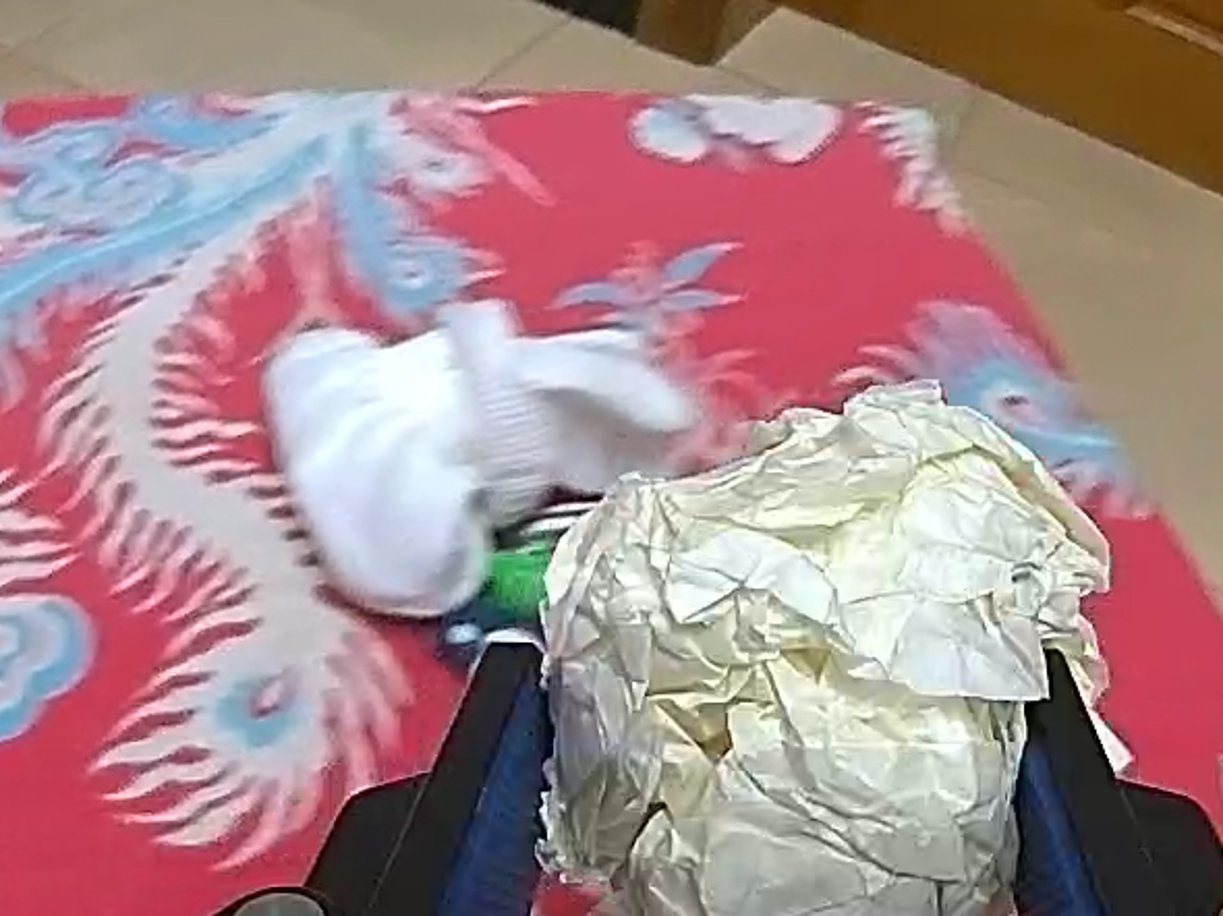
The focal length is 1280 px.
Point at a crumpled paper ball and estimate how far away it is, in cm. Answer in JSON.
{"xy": [817, 713], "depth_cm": 9.4}
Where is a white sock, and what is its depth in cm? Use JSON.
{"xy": [444, 423], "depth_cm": 23.5}
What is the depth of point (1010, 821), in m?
0.097
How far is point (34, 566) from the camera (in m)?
0.227
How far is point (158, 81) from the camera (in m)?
1.279
